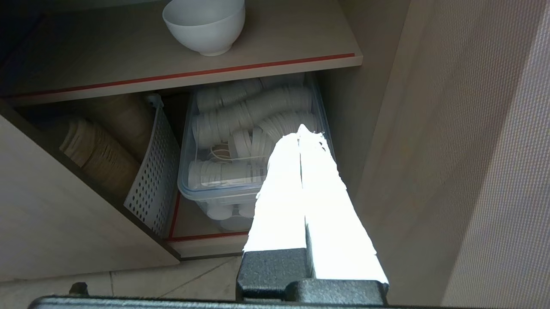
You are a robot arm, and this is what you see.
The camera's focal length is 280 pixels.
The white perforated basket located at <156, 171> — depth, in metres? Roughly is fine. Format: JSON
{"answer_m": 0.66}

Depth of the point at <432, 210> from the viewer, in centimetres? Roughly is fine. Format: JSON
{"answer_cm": 26}

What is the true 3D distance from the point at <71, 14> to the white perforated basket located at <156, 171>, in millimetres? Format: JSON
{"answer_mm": 357}

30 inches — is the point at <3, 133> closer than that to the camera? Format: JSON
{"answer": true}

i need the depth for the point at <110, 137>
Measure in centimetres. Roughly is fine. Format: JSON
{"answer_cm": 56}

